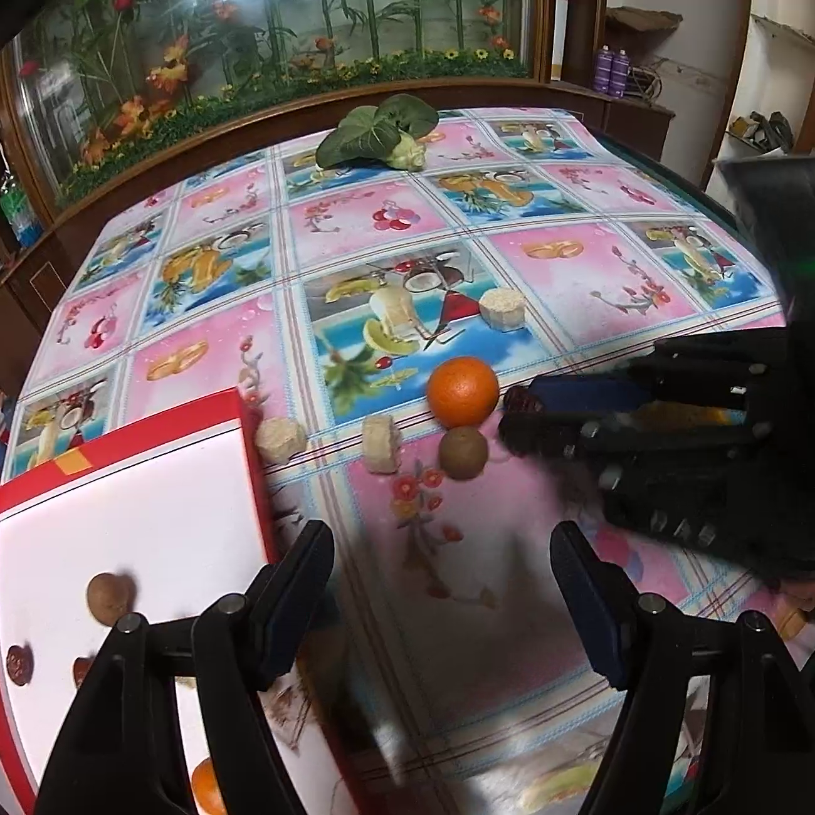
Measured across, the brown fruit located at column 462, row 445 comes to 2.1 cm.
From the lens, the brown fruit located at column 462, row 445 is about 16.2 cm away.
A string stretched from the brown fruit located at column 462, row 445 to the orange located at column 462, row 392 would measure 2.3 cm.
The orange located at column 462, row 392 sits 16.5 cm from the camera.
